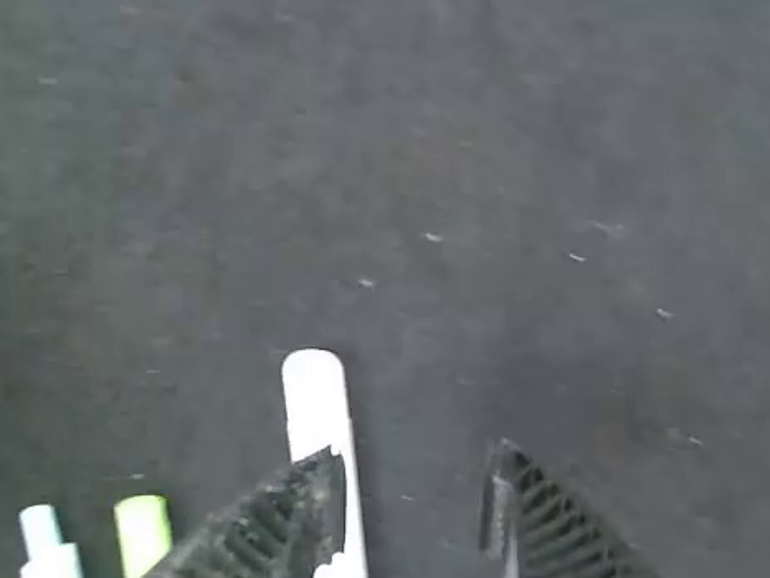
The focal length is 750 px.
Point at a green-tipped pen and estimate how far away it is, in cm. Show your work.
Position in the image: (141, 532)
Edge pixels: (117, 543), (172, 535)
Span in the image = sqrt((172 - 117)**2 + (543 - 535)**2) = 56 px
Actual span ~ 1.2 cm
Distance from the camera = focal length * actual span / span in the image = 750 * 1.2 / 56 = 16.1 cm
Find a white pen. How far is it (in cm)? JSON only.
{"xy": [318, 407], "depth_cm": 16.4}
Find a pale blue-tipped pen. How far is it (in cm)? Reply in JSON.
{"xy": [42, 563], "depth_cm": 16.8}
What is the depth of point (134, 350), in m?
0.16
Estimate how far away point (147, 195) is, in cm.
15.7
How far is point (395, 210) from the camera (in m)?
0.16
